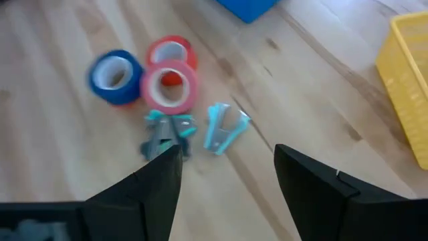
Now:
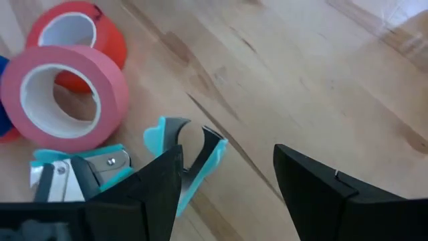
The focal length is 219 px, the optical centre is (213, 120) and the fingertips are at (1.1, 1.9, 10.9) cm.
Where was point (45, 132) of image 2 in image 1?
[157, 102]
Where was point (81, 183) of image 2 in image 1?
[173, 129]
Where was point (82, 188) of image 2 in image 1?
[173, 132]
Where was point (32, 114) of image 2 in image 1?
[153, 92]
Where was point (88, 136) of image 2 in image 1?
[177, 107]
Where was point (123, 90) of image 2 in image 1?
[198, 86]
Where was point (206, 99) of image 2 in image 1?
[240, 98]
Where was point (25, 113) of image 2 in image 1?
[150, 91]
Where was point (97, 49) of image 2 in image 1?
[187, 63]
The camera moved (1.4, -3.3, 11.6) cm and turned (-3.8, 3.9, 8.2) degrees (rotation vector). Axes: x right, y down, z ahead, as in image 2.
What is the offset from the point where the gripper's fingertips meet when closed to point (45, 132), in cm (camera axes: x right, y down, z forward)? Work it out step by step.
Same point in image 1: (157, 102)
Lens distortion: small
With the camera's turn undone = (157, 102) rotated by (3.8, -3.9, -8.2) degrees = (137, 96)
Disparity in x = 137 - 45 = 92 px
Pixels from centre = 137 - 213 = -76 px
Depth = (focal length * move right - pixels from centre * move ahead) / disparity = (219 * 1.4 - (-76) * 11.6) / 92 = (306.6 - (-881.6)) / 92 = 1188.2 / 92 = 12.9 cm
Right of the camera = (x - centre x) * depth / focal length = (45 - 213) * 12.9 / 219 = -9.9 cm
Down from the camera = (y - centre y) * depth / focal length = (132 - 120) * 12.9 / 219 = 0.7 cm
Offset = (right, down, depth) - fingertips = (-9.9, 0.7, 12.9) - (1.1, 1.9, 10.9) = (-11.0, -1.2, 2.0) cm
Between the fingers? no
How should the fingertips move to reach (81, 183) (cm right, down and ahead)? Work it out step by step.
Same point in image 1: (173, 129)
Lens distortion: small
With the camera's turn undone = (173, 129) rotated by (3.8, -3.9, -8.2) degrees = (158, 121)
Disparity in x = 158 - 81 = 77 px
Pixels from centre = 158 - 213 = -55 px
Depth = (focal length * move right - pixels from centre * move ahead) / disparity = (219 * 1.4 - (-55) * 11.6) / 77 = (306.6 - (-638)) / 77 = 944.6 / 77 = 12.3 cm
Right of the camera = (x - centre x) * depth / focal length = (81 - 213) * 12.3 / 219 = -7.4 cm
Down from the camera = (y - centre y) * depth / focal length = (183 - 120) * 12.3 / 219 = 3.5 cm
Offset = (right, down, depth) - fingertips = (-7.4, 3.5, 12.3) - (1.1, 1.9, 10.9) = (-8.5, 1.6, 1.4) cm
Between the fingers? no
